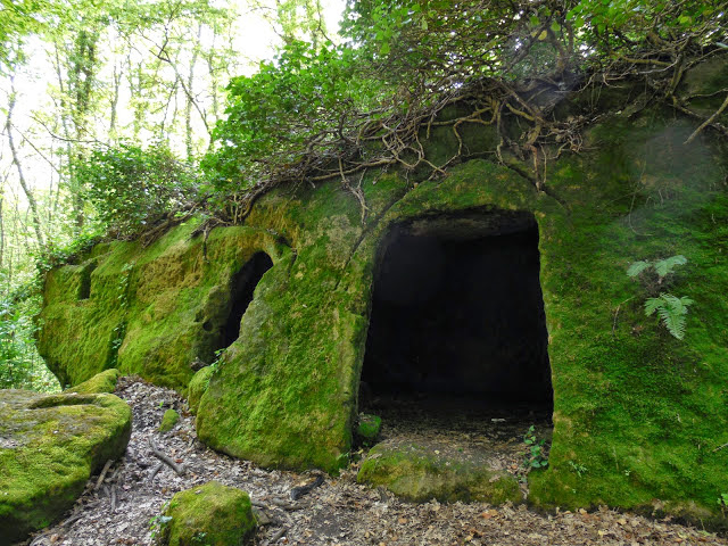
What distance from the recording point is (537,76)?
4.89 m

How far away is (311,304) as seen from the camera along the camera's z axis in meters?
5.39

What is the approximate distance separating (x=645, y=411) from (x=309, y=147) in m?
5.53

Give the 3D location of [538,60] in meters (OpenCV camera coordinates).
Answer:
(2.32, -2.82, 4.93)

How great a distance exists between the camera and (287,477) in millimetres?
4375

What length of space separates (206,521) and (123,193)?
8.15m

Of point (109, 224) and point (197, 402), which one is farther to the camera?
point (109, 224)

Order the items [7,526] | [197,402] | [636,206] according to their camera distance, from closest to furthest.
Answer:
[7,526] < [636,206] < [197,402]

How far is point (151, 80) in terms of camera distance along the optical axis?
1542cm

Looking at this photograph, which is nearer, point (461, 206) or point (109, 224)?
point (461, 206)

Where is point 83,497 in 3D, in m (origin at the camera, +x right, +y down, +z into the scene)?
(-2.83, 2.27, 3.75)

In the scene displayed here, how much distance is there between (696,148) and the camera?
396 cm

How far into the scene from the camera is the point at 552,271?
415 centimetres

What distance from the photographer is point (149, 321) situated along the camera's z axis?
7805mm

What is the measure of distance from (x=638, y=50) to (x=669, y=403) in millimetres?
3997

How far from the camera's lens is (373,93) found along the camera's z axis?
5941 millimetres

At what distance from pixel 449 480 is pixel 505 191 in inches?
132

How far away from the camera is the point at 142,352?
7.34 metres

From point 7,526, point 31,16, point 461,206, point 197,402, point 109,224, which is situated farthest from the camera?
point 109,224

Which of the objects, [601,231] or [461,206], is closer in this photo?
[601,231]

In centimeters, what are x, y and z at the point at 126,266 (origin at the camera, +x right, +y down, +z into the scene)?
(-566, -15, 887)

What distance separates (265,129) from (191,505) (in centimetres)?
488

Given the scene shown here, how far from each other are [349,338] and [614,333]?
2.96m
